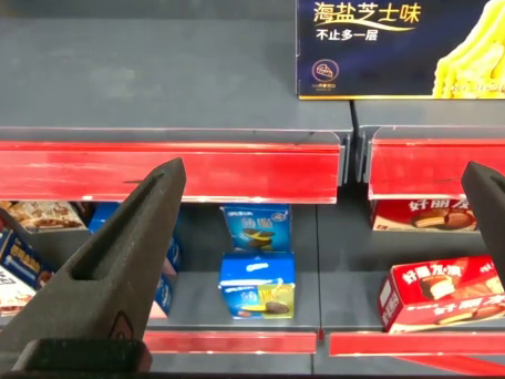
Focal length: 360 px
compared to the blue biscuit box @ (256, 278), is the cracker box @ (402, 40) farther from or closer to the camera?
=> closer
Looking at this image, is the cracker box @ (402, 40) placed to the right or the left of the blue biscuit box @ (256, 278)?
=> right
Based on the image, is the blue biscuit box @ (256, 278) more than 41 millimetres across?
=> Yes.
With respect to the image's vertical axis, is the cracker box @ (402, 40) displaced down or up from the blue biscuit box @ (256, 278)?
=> up
